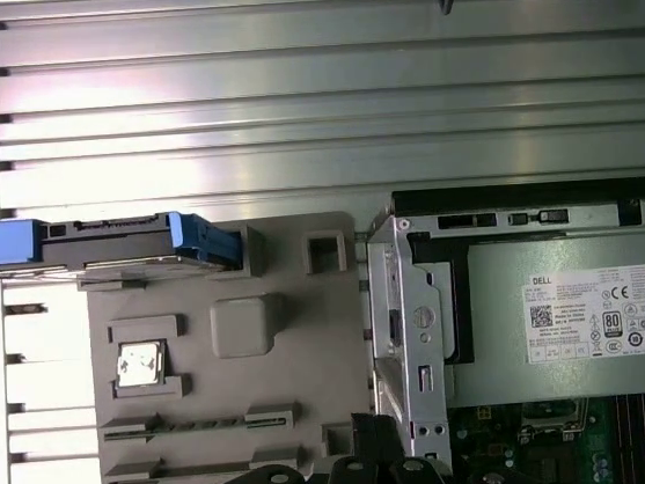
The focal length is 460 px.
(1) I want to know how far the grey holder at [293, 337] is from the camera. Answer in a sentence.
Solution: In this image, the depth of the grey holder at [293, 337] is roughly 36.4 cm.
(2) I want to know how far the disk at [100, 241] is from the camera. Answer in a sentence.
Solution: In this image, the depth of the disk at [100, 241] is roughly 22.4 cm.
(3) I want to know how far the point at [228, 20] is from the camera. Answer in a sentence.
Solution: In this image, the depth of the point at [228, 20] is roughly 39.5 cm.
